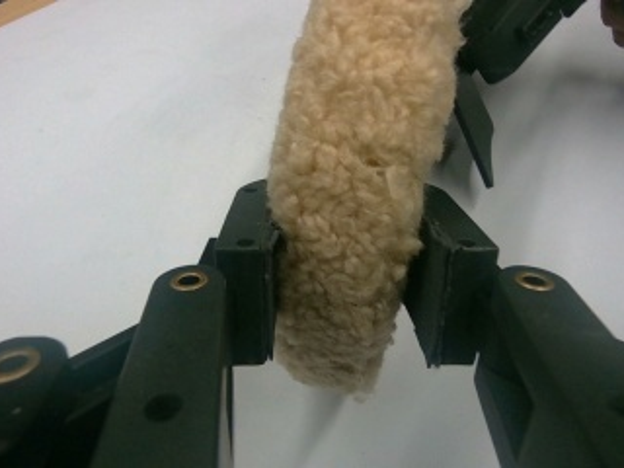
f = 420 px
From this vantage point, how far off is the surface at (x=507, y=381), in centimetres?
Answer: ~7.1 centimetres
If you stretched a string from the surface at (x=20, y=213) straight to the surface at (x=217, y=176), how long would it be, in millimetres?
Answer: ~100 millimetres
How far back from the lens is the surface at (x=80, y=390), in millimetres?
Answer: ~61 millimetres
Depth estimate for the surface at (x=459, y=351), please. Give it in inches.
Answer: ~3.3 inches
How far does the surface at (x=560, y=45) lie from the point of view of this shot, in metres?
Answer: ~0.315 metres
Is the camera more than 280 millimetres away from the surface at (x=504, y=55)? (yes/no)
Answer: no
